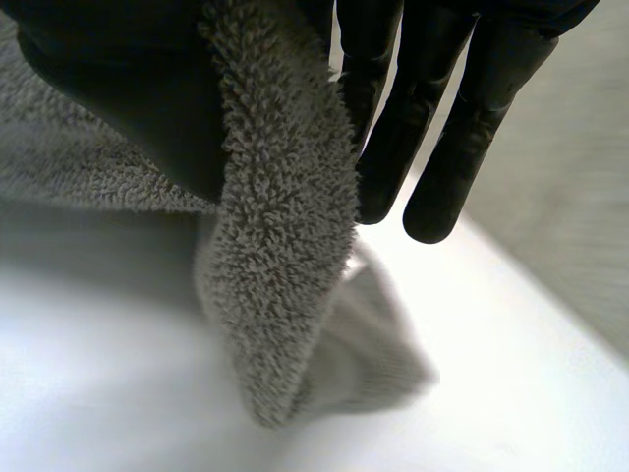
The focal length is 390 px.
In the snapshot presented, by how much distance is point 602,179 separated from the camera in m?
0.509

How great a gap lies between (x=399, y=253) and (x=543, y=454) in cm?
24.1

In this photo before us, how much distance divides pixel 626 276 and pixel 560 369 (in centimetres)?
16.7

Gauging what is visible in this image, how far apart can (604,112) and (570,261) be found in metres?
0.202

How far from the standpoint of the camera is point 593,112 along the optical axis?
0.515 meters

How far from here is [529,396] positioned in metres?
0.390

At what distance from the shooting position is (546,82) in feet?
1.817

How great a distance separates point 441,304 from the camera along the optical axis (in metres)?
0.438

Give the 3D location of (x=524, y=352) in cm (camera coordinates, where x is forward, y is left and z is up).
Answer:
(43.4, -24.1, -13.5)

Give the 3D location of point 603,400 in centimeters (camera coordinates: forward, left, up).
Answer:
(42.5, -32.5, -18.6)

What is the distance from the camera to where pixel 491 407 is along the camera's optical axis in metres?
0.363

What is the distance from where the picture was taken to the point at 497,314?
0.466 m

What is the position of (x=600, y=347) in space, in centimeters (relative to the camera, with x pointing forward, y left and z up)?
(49.7, -37.5, -14.9)

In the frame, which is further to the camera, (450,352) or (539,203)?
(539,203)

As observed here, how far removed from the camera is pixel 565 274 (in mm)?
543

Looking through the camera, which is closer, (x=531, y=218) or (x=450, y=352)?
(x=450, y=352)

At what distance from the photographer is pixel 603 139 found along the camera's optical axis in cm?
50.7

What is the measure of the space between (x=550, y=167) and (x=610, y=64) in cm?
14.4

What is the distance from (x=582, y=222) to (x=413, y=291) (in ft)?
0.939

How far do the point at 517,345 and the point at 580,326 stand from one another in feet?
0.488
